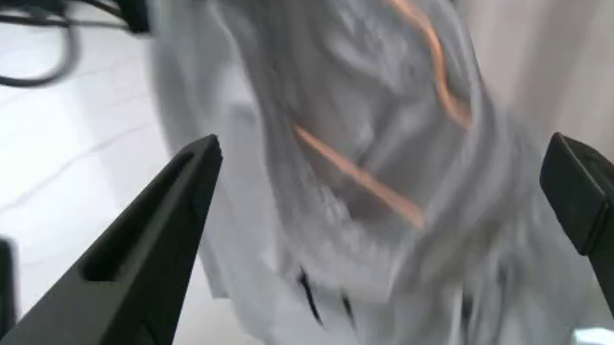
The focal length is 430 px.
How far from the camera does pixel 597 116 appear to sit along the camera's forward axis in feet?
3.339

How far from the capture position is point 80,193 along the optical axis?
5.447ft

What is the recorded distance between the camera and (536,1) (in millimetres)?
1039

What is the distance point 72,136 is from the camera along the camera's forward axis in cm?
193.1

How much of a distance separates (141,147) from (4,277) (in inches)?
56.76

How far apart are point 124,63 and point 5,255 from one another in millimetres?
2167

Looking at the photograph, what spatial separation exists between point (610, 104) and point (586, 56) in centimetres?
13.5

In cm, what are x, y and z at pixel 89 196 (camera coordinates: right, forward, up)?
(-78.4, 164.8, -8.5)

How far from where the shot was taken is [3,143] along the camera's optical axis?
1.895 meters

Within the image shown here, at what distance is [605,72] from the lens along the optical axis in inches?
37.89

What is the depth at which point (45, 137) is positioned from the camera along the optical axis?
1921mm

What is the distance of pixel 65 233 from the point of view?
1512 mm

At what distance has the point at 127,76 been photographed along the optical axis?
2344mm

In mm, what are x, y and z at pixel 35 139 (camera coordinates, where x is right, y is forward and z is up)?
(-1140, 1921, 143)

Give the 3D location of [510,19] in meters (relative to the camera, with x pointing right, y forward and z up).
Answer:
(0.568, 1.129, 0.427)
